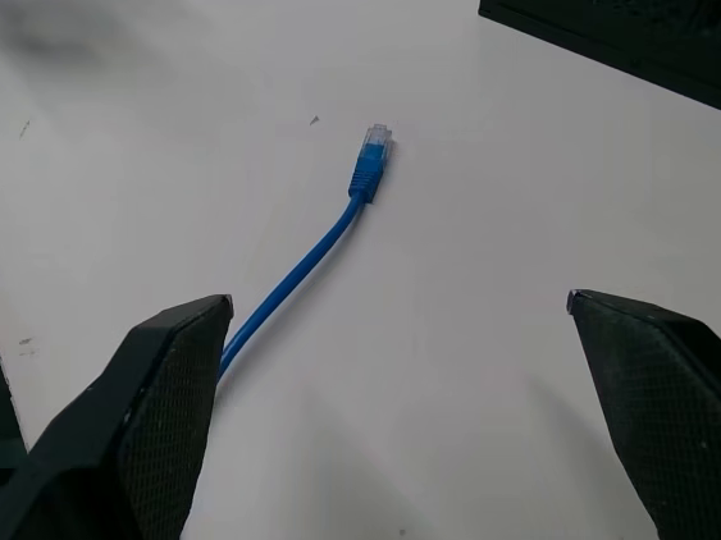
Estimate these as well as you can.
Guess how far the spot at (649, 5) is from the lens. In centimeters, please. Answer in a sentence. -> Seen from the camera, the spot at (649, 5) lies at a depth of 23.5 centimeters.
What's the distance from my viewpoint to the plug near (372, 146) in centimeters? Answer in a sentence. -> The plug near (372, 146) appears at a camera distance of 22.6 centimeters.
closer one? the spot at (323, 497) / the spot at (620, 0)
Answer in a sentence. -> Between the spot at (620, 0) and the spot at (323, 497), the nearer to the camera turns out to be the spot at (323, 497).
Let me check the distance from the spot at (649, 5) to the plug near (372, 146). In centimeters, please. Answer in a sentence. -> The direct distance between the spot at (649, 5) and the plug near (372, 146) works out to 14.8 centimeters.
